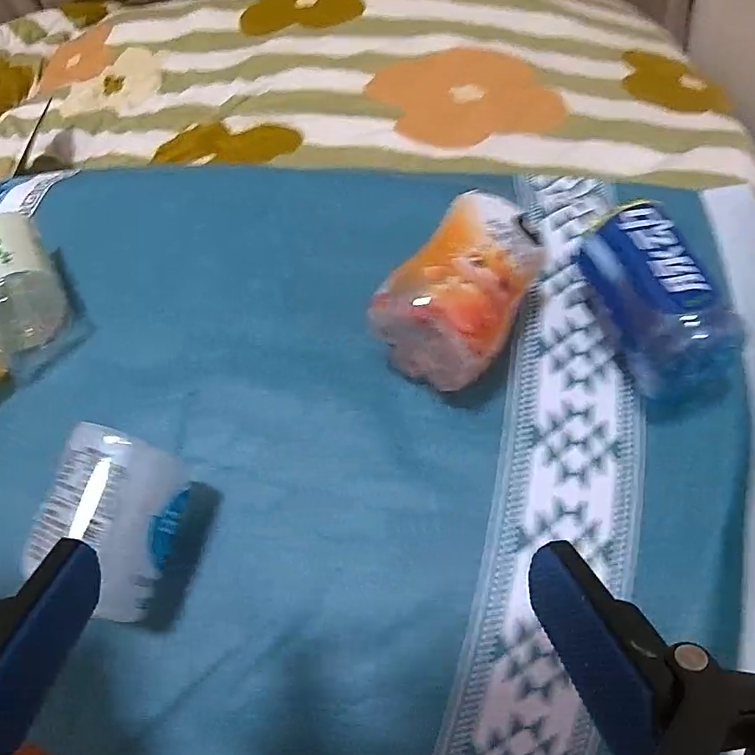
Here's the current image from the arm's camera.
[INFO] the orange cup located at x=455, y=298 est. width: 5.6 centimetres.
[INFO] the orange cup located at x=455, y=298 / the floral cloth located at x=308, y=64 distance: 72.8 centimetres.
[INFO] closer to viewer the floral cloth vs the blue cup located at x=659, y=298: The blue cup.
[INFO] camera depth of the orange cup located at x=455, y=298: 20.4 centimetres.
